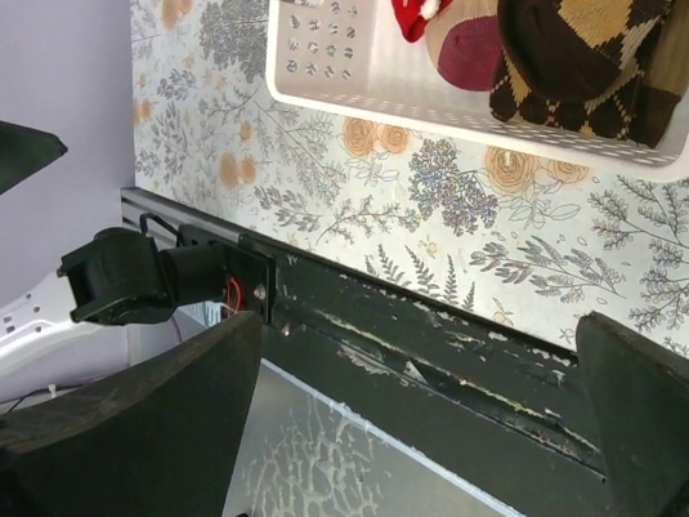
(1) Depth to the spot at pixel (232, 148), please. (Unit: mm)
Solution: Estimated at 610 mm.
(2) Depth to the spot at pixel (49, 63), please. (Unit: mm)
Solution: Estimated at 776 mm.
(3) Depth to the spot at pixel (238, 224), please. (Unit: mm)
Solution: Estimated at 620 mm.
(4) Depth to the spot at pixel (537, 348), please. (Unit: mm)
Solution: Estimated at 350 mm.
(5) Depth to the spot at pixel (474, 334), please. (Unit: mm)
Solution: Estimated at 388 mm.
